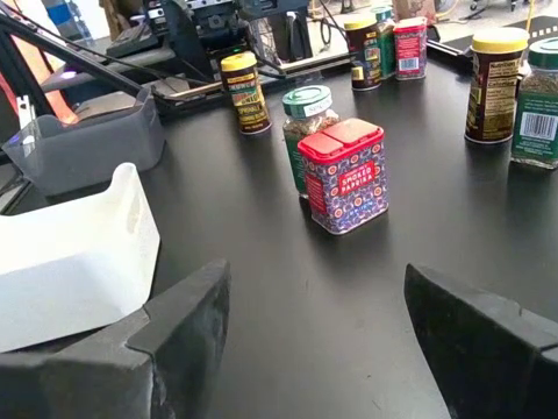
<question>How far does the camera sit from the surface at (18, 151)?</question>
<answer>Depth: 49.8 cm.</answer>
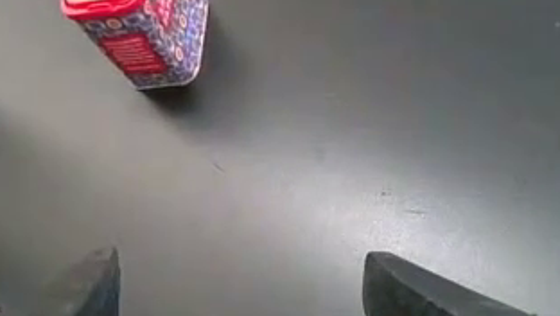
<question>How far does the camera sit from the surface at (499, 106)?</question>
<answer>Depth: 29.8 cm.</answer>
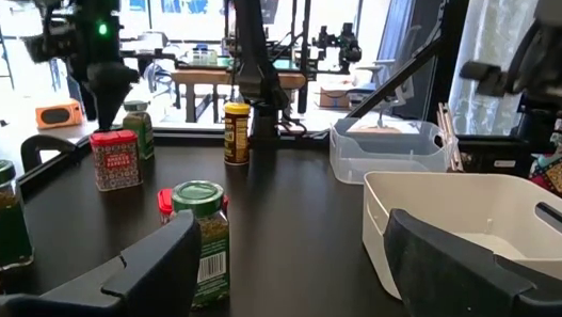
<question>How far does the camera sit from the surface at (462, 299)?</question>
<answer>Depth: 7.3 cm.</answer>
